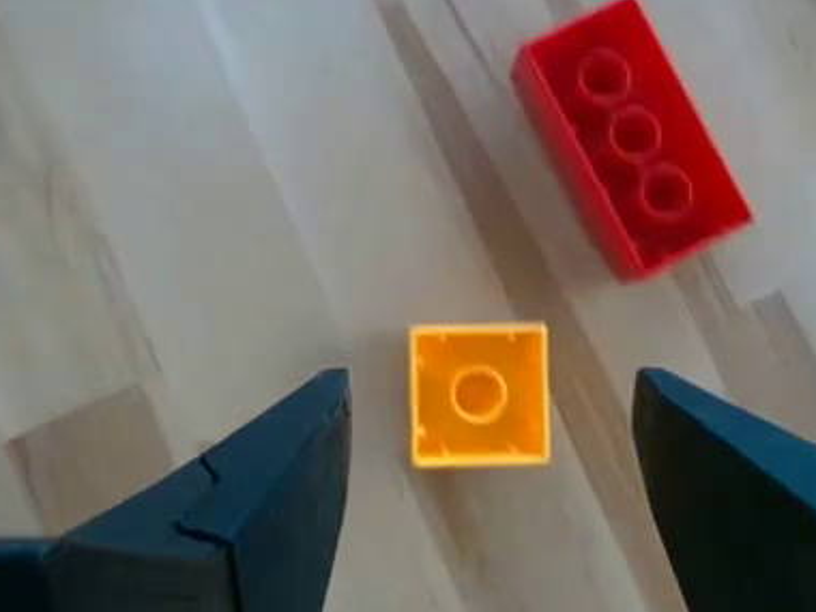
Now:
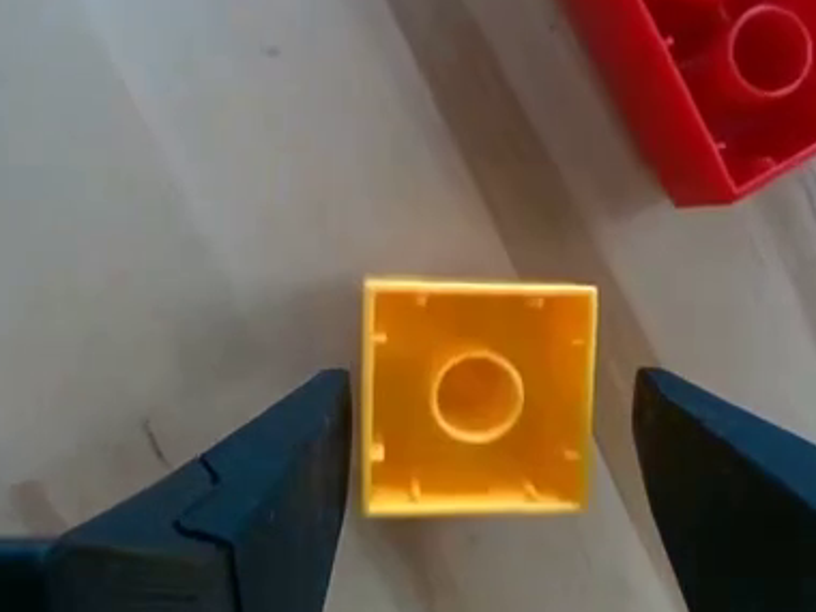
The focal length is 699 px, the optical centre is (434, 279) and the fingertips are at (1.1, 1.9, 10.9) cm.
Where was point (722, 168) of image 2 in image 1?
[637, 258]
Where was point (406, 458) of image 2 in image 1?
[438, 433]
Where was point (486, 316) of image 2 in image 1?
[482, 347]
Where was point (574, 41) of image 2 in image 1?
[556, 179]
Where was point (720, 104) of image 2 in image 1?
[639, 223]
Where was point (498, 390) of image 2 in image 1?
[491, 391]
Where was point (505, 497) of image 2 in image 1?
[499, 454]
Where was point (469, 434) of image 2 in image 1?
[476, 418]
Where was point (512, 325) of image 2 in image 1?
[497, 351]
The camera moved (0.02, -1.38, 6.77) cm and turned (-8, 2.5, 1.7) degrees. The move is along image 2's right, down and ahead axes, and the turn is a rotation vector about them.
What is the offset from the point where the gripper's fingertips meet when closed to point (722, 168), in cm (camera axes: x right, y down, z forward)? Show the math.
Match in image 1: (637, 258)
Lens distortion: small
Corrected for the turn = (637, 258) rotated by (8, -2.5, -1.7) degrees = (605, 154)
Shift in x = 605 - 722 = -117 px
Pixels from centre = 605 - 434 = 171 px
Depth = (focal length × move right - pixels from centre × move ahead) / shift = (699 × 0.02 - 171 × 6.77) / (-117) = (13.98 - 1157.67) / (-117) = -1143.69 / (-117) = 9.8 cm
Right of the camera = (x - centre x) × depth / focal length = (722 - 434) × 9.8 / 699 = 4.0 cm
Down from the camera = (y - centre y) × depth / focal length = (168 - 279) × 9.8 / 699 = -1.6 cm
From the fingertips = (right, down, depth) - fingertips = (4.0, -1.6, 9.8) - (1.1, 1.9, 10.9) = (2.9, -3.5, -1.1) cm
If I closed now, would that point be between the fingertips? no
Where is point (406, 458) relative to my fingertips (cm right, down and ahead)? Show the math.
Match in image 1: (438, 433)
Lens distortion: small
Corrected for the turn = (438, 433) rotated by (8, -2.5, -1.7) degrees = (411, 333)
Shift in y = 333 - 458 = -125 px
Pixels from centre = 333 - 279 = 54 px
Depth = (focal length × move down - pixels from centre × move ahead) / shift = (699 × (-1.38) - 54 × 6.77) / (-125) = (-964.62 - 365.58) / (-125) = -1330.2 / (-125) = 10.6 cm
Right of the camera = (x - centre x) × depth / focal length = (406 - 434) × 10.6 / 699 = -0.4 cm
Down from the camera = (y - centre y) × depth / focal length = (458 - 279) × 10.6 / 699 = 2.7 cm
From the fingertips = (right, down, depth) - fingertips = (-0.4, 2.7, 10.6) - (1.1, 1.9, 10.9) = (-1.5, 0.8, -0.3) cm
If I closed now, would that point be between the fingertips? yes
